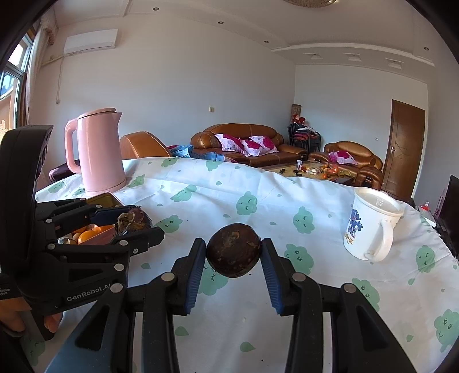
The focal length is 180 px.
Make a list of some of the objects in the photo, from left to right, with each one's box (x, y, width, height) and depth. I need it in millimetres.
- pink electric kettle: [65, 108, 61, 87], 367 mm
- orange fruit: [78, 230, 19, 14], 187 mm
- brown leather armchair: [120, 131, 52, 29], 1282 mm
- brown leather sofa: [191, 123, 116, 44], 2500 mm
- pink floral pillow: [215, 134, 32, 22], 2445 mm
- pink floral pillow: [241, 139, 26, 17], 2651 mm
- pink floral pillow: [249, 136, 31, 18], 2979 mm
- wooden coffee table: [261, 161, 94, 25], 1843 mm
- brown leather sofa: [309, 141, 74, 49], 2567 mm
- pink floral pillow: [328, 151, 30, 15], 2743 mm
- white mug: [344, 187, 60, 75], 198 mm

